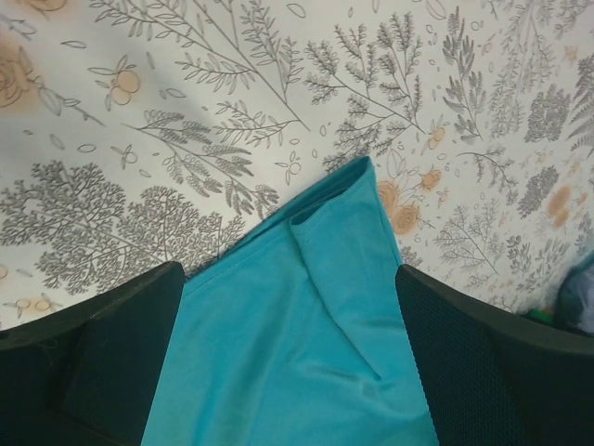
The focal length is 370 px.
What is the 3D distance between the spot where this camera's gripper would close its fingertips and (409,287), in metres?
0.048

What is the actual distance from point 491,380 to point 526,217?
0.402 metres

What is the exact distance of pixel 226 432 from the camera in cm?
31.7

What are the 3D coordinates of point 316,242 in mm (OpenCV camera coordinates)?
(18, 11, 256)

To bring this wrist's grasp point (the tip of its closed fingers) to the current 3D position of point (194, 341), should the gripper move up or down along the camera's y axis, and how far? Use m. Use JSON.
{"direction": "down", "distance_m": 0.063}

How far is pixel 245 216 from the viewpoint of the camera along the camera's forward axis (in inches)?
9.12

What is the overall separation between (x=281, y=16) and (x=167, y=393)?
25.7 centimetres

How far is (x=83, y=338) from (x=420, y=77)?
0.246 meters

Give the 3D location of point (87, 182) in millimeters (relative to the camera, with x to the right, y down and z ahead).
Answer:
(-100, -22, 179)

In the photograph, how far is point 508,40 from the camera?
26.5cm

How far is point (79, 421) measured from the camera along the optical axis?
3.12 inches

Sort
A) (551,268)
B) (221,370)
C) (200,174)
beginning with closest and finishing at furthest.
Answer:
1. (200,174)
2. (221,370)
3. (551,268)

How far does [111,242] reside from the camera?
0.655 feet

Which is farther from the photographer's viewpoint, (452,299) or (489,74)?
(489,74)

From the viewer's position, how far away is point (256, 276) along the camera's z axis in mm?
255

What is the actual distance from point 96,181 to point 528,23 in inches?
12.37

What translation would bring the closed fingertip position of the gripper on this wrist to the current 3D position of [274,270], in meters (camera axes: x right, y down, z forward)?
(-0.010, 0.014, 0.111)

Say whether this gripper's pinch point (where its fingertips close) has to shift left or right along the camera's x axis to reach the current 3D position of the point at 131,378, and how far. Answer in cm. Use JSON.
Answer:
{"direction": "left", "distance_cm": 4.4}

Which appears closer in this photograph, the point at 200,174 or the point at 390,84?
the point at 200,174

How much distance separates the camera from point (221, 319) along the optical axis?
0.258m

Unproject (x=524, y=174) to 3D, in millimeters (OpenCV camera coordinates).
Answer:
(237, -53, 363)

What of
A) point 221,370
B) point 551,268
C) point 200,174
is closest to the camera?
point 200,174

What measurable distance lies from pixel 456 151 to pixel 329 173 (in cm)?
12.3

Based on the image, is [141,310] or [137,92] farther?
[137,92]

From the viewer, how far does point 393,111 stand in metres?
0.247

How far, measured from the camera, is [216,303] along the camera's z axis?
0.249 metres

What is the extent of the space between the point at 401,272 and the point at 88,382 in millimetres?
109
